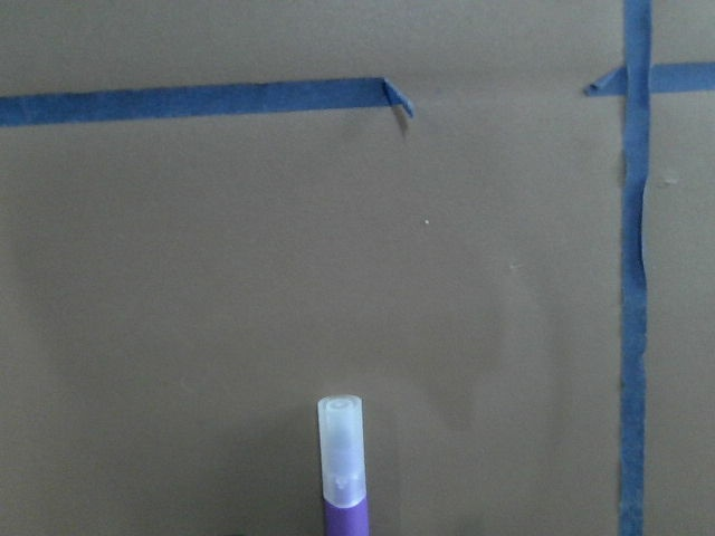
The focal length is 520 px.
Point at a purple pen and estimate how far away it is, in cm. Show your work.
Location: (339, 412)
Edge pixels: (322, 467), (363, 465)
Apparent size = √((363 − 322)² + (467 − 465)²) = 41 px
True size ≈ 1.5 cm
Distance = focal length × true size ÷ apparent size = 520 × 1.5 ÷ 41 = 19.0 cm
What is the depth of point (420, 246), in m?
0.185
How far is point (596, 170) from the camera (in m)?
0.186
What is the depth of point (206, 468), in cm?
19.1
